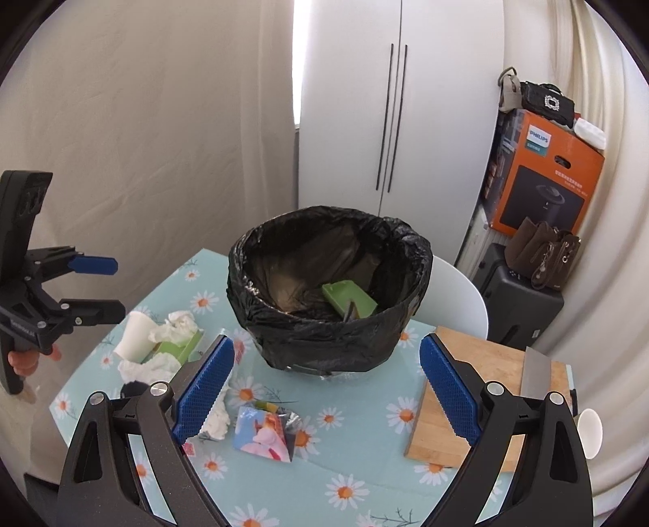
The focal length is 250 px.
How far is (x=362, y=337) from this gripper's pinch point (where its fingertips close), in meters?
0.112

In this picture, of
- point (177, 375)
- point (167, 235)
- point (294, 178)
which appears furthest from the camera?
point (294, 178)

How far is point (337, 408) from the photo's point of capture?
0.324 metres

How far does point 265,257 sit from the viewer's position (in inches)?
14.80

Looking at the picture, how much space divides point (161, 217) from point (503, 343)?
139.4 cm

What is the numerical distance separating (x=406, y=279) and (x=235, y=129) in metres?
0.852

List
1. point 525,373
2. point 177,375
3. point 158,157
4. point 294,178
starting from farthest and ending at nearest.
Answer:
point 294,178, point 158,157, point 525,373, point 177,375

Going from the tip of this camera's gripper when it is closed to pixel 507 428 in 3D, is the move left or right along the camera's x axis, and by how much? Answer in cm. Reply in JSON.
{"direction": "right", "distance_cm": 5.3}

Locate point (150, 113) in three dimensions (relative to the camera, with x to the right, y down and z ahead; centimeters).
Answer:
(-48.0, -43.4, 46.3)

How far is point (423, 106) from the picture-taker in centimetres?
90.0

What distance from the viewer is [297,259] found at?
44.0 centimetres

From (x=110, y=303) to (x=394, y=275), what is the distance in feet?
1.172

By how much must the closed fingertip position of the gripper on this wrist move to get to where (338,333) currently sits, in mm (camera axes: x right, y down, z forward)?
(12, 22, 98)

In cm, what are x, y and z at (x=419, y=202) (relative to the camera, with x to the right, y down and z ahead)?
(49.8, -34.6, 119.6)

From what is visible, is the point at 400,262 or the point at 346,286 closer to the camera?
the point at 400,262

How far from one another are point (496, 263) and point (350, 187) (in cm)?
83.8

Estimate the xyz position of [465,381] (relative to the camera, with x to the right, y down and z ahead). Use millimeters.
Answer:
(51, 40, 73)

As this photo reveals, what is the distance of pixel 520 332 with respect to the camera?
0.781 metres

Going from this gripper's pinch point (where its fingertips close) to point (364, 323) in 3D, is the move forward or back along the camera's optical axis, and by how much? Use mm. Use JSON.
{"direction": "forward", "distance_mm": 96}

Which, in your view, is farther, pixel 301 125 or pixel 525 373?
pixel 301 125

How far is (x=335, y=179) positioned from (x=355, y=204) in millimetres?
179

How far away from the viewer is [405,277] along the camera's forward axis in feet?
1.123

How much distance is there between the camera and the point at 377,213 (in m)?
1.332

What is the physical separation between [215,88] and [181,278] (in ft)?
2.131

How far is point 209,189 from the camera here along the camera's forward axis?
0.808m

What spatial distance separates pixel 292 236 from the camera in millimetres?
406
